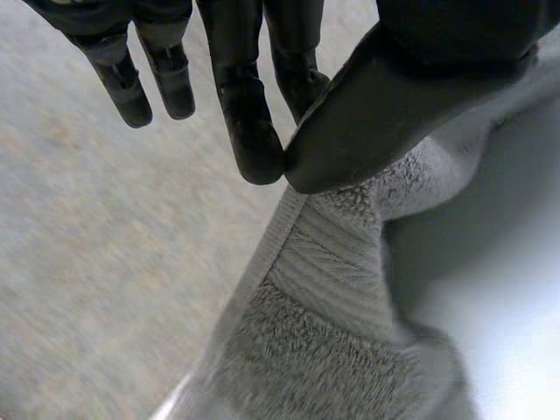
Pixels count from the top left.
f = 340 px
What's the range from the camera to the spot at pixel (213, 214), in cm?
It's 59.2 centimetres away.
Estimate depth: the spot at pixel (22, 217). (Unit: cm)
Roughly 48.4 centimetres.
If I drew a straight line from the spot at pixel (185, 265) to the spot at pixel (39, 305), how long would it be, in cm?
Close to 21.0 centimetres.
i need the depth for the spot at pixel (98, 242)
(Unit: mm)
Looks like 521 millimetres.
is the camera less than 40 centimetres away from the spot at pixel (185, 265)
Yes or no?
no
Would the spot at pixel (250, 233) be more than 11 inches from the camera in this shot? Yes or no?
yes
